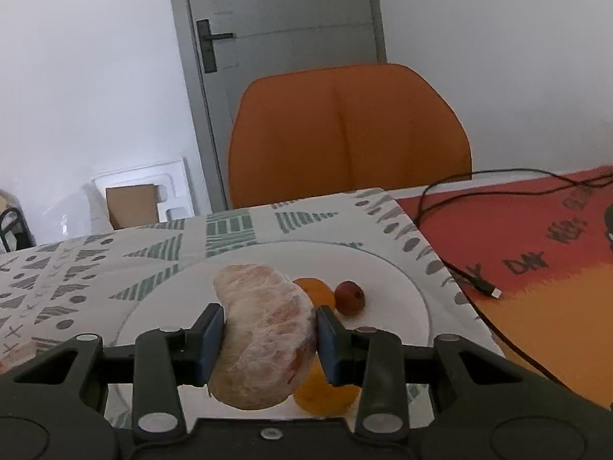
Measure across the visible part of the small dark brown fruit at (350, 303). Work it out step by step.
True size ≈ 2.7 cm
Endpoints: (347, 280), (352, 316)
Size in pixels = √((352 - 347)² + (316 - 280)²) = 36 px
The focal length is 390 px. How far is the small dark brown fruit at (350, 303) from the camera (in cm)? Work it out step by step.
Distance from the camera = focal length · true size / size in pixels = 390 · 2.7 / 36 = 29.2 cm
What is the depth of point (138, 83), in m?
1.555
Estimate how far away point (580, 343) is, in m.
0.208
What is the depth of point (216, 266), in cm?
32.6
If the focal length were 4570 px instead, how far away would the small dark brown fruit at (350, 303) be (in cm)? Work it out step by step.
Distance from the camera = focal length · true size / size in pixels = 4570 · 2.7 / 36 = 342.8 cm
